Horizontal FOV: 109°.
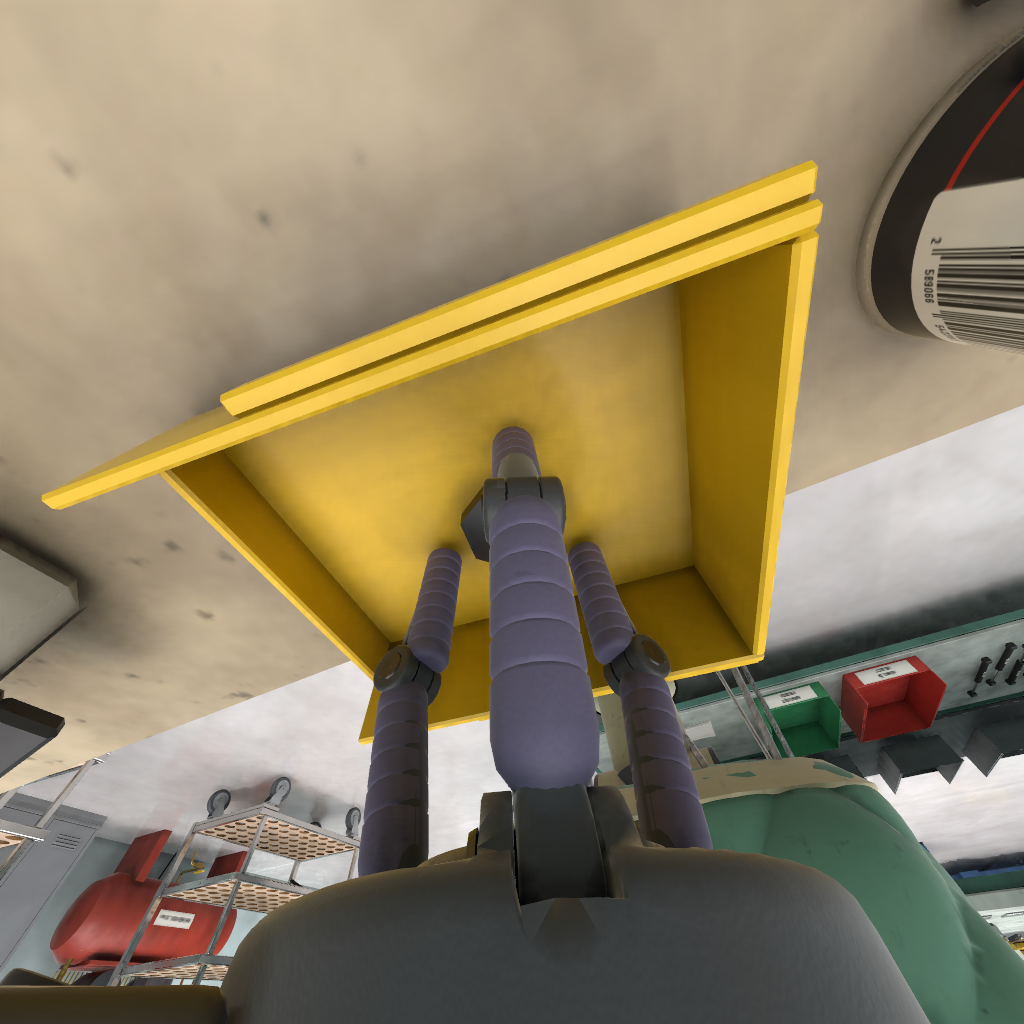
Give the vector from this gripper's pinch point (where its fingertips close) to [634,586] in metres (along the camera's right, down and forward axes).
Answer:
(0.054, 0.023, 0.033)

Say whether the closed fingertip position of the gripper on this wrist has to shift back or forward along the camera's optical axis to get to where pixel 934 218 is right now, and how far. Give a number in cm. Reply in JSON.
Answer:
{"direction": "back", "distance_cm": 4.8}

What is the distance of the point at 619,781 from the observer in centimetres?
40.5

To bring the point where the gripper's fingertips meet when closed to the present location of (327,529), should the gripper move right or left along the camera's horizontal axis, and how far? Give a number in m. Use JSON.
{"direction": "left", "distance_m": 0.074}

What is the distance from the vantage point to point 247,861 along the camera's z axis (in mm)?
1890

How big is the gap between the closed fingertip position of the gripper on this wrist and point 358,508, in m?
0.062

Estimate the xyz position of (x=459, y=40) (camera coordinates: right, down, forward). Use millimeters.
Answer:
(-11, -100, 76)

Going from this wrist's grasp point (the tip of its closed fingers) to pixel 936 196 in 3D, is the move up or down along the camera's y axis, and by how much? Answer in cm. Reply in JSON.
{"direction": "up", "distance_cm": 8.2}

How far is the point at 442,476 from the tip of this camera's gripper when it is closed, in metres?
0.036

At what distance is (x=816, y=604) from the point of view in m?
1.521

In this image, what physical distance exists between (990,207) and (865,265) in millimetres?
28

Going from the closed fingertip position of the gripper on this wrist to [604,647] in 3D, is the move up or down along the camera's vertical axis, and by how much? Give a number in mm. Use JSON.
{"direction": "down", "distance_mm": 30}

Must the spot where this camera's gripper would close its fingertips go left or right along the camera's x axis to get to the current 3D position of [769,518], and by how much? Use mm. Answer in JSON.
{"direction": "right", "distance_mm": 63}

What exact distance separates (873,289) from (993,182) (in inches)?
1.20

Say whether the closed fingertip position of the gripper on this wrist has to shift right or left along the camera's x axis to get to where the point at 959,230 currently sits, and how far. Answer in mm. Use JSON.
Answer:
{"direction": "right", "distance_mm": 96}

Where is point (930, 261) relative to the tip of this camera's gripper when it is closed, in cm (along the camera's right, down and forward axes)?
(9.8, -7.0, -4.5)

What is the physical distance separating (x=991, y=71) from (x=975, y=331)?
0.053 metres

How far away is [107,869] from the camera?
2.697 meters

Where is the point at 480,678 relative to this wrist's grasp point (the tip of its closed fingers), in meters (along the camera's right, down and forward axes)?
(-0.015, 0.060, 0.022)

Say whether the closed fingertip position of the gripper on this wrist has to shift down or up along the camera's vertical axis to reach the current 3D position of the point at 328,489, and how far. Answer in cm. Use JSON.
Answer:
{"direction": "up", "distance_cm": 1.9}
